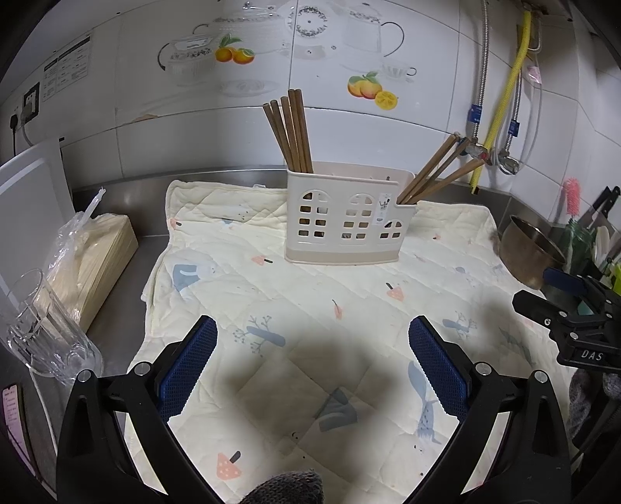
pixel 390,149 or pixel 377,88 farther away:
Pixel 390,149
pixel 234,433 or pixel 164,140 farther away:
Pixel 164,140
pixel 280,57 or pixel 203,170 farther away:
Pixel 203,170
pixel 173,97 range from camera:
291 mm
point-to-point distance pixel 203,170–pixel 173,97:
150 mm
